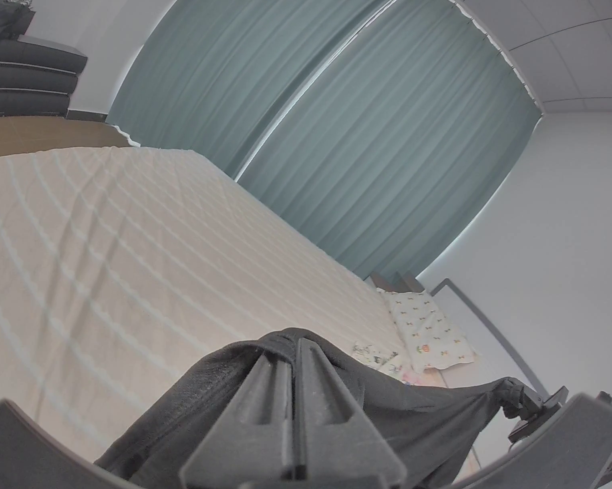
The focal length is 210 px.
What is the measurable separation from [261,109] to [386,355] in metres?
1.691

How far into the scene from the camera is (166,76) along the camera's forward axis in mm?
1213

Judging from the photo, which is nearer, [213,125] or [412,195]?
[213,125]

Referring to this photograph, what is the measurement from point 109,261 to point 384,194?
5.519 feet

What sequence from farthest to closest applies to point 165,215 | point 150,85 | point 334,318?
point 150,85, point 334,318, point 165,215

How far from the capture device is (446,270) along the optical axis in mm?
1565

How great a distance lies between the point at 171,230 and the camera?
1.708 feet

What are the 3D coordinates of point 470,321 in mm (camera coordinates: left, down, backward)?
(-1056, 497, -1102)

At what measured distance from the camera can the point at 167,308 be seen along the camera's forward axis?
356 millimetres

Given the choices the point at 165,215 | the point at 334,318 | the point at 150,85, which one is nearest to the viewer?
the point at 165,215

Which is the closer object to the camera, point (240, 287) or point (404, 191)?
point (240, 287)

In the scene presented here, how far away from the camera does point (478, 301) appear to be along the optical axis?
1149 mm

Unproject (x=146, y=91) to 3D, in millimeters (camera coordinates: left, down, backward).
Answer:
(1401, -1359, -1248)

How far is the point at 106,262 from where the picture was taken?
0.307m

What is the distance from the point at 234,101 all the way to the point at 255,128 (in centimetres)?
28.2

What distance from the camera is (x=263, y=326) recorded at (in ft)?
1.687

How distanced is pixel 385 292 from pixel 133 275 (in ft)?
5.059

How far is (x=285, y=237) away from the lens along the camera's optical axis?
3.640ft

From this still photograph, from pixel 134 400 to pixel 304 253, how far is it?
979 millimetres

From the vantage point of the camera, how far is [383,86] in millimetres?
1268

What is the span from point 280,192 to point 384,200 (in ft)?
2.714

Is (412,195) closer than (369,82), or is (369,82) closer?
(369,82)

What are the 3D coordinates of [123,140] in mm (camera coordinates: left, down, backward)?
(1683, -960, -1363)
